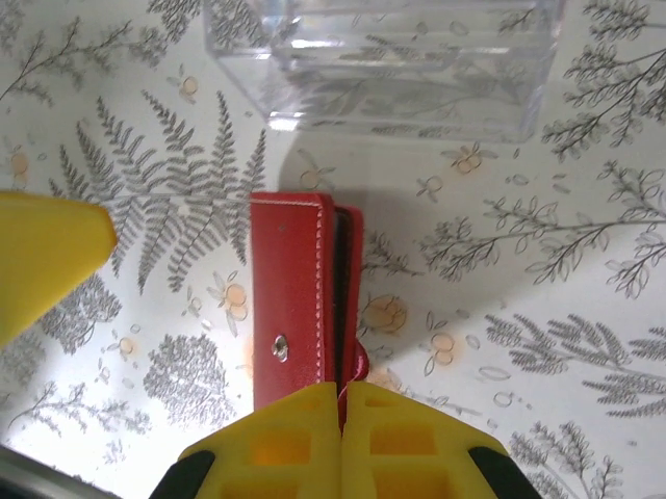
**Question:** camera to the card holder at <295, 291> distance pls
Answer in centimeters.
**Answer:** 12.7 centimeters

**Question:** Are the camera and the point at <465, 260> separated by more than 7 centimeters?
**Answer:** yes

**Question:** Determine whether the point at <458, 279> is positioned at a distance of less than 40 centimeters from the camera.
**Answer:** yes

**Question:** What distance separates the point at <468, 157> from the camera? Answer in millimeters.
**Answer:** 152 millimeters

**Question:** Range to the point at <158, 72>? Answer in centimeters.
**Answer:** 19.1 centimeters

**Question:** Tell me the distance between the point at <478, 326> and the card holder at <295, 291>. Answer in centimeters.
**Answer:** 7.9 centimeters

